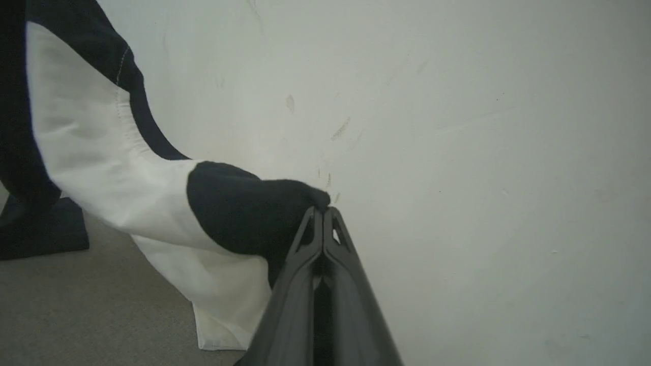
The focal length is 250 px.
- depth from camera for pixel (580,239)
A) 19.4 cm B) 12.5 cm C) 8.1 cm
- A
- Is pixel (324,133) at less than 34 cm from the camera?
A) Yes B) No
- A
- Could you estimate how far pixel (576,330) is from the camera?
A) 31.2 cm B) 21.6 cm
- B
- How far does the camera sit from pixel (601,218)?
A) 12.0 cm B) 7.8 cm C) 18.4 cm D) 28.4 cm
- C
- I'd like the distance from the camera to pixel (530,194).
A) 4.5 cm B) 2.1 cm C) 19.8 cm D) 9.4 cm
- C
